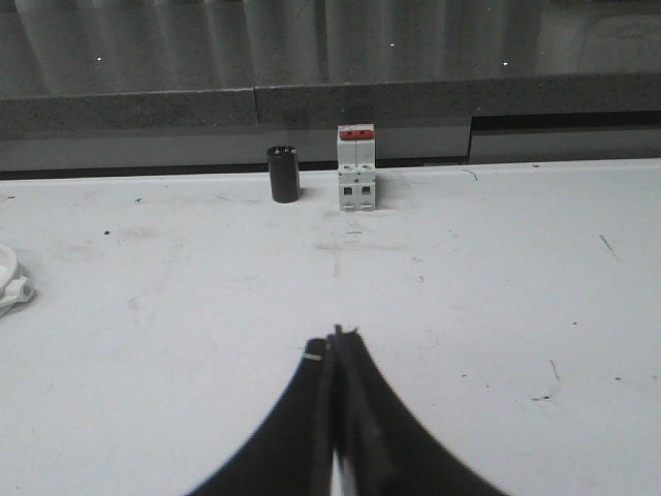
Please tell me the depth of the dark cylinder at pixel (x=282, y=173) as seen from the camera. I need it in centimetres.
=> Roughly 50.2 centimetres
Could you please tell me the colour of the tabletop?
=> The tabletop is white, with some dark marks on it.
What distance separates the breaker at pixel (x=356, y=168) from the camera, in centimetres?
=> Roughly 47.3 centimetres
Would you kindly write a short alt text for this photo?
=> A gripper points across a scuffed white table towards a small dark cylinder and a pale, boxy device near the far edge.
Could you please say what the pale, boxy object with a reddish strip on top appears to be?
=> It appears to be a small circuit breaker standing upright.
